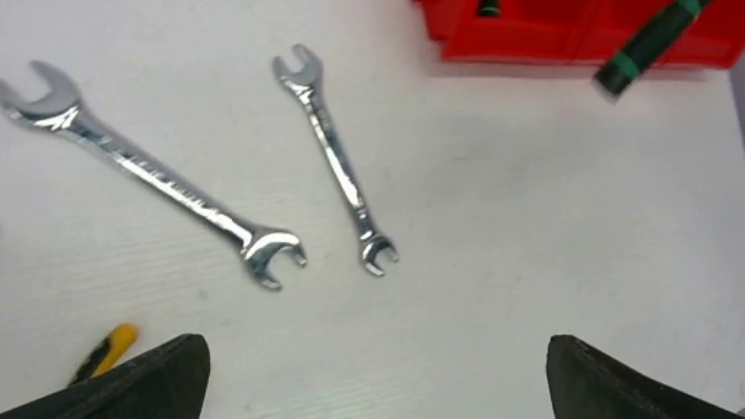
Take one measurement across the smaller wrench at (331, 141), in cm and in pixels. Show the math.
Physical size ≈ 12.4 cm
Endpoints: (299, 70), (382, 252)
Apparent size = √((382 - 299)² + (252 - 70)²) = 200 px
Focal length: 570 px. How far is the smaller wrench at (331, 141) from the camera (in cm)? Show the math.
Depth = focal length × physical size / apparent size = 570 × 12.4 / 200 = 35.3 cm
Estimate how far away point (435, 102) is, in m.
0.405
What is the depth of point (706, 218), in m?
0.571
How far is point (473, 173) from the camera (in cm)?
41.5
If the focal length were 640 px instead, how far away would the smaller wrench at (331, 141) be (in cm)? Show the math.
Depth = focal length × physical size / apparent size = 640 × 12.4 / 200 = 39.7 cm
